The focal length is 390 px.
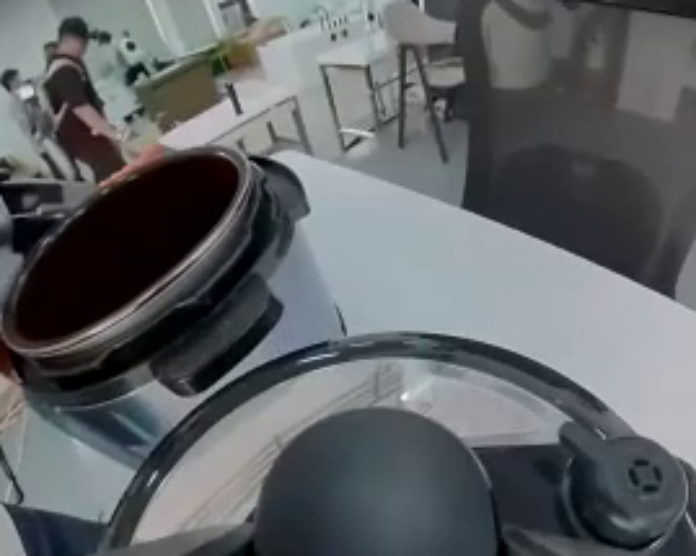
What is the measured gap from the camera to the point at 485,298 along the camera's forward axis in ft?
1.312

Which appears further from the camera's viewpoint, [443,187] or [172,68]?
[172,68]

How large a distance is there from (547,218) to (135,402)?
0.720 m

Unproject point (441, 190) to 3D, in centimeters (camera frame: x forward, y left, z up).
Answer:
(200.6, -47.9, 46.6)

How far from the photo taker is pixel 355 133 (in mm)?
2956

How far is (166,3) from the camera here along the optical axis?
17.332 feet

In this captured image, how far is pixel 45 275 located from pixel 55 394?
13.7 centimetres

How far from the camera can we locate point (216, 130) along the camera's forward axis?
2.028 m

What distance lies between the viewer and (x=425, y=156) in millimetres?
2290

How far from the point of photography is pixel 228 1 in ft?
19.570

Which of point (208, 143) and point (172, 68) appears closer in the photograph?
point (208, 143)

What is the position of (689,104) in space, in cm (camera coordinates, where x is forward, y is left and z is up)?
(43.8, -48.7, 27.4)

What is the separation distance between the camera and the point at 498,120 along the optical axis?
26.61 inches

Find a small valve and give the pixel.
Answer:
[627,490]

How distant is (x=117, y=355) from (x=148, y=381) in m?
0.021

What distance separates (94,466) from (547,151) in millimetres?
814

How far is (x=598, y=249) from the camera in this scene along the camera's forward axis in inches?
25.01

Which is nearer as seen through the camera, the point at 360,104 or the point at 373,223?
the point at 373,223
